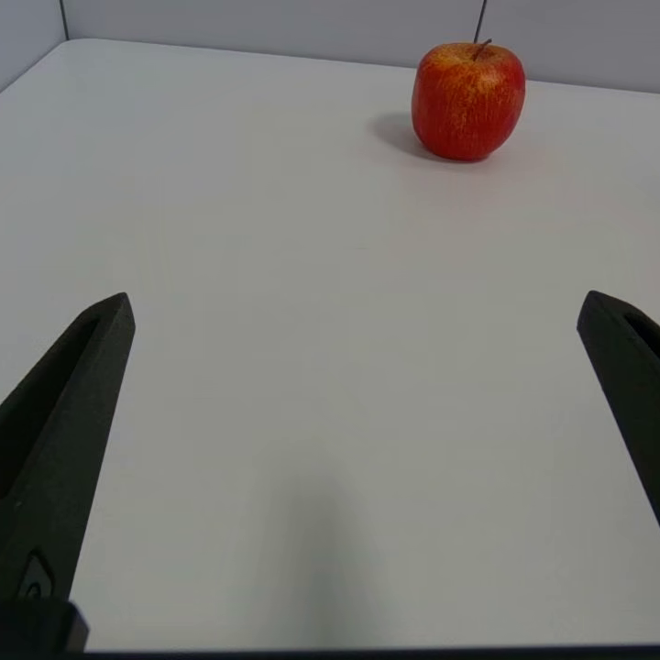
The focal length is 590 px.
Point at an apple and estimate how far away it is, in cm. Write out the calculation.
Position in the image: (471, 81)
Edges: (468, 43), (468, 160)
Apparent span = 160 - 43 = 117 px
Physical span: about 8.0 cm
Depth = focal length * physical span / apparent span = 590 * 8.0 / 117 = 40.3 cm
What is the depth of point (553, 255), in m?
0.347
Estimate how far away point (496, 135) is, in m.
0.410
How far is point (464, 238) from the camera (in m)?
0.353
